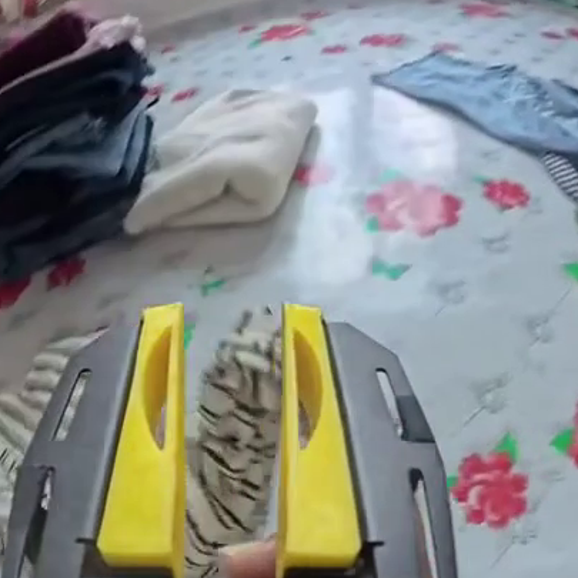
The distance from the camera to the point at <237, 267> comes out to 64.6 cm.
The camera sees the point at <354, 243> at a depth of 64.3 cm.
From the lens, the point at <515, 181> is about 69.1 cm away.
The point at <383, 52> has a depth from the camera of 114.3 cm.
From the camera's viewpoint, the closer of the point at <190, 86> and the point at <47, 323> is the point at <47, 323>.
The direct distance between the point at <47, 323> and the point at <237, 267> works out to 36.8 cm.
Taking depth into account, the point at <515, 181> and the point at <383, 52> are 71.0 cm apart.
